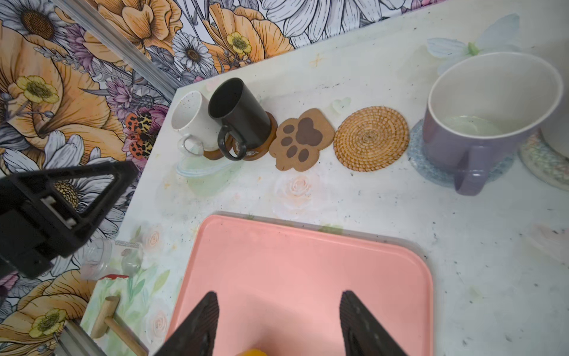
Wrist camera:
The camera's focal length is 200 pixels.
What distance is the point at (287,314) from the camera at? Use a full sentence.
The z-distance from the camera to the point at (287,314) is 0.281 m.
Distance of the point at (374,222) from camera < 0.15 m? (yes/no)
No
